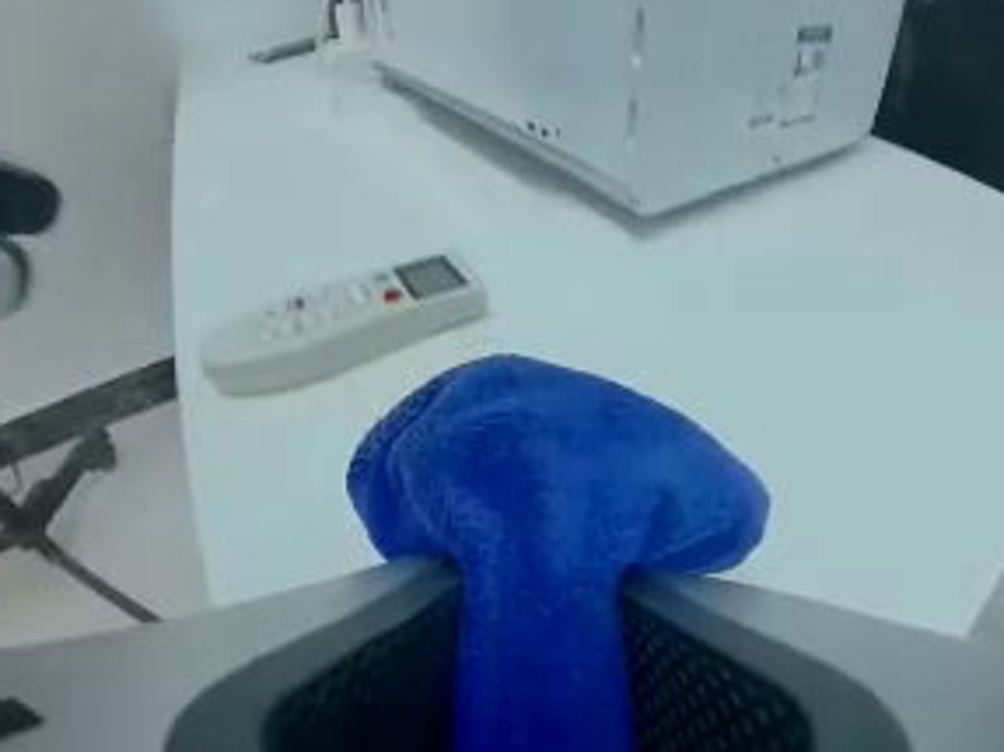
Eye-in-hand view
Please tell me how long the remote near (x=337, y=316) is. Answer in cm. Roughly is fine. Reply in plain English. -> My estimate is 13 cm.
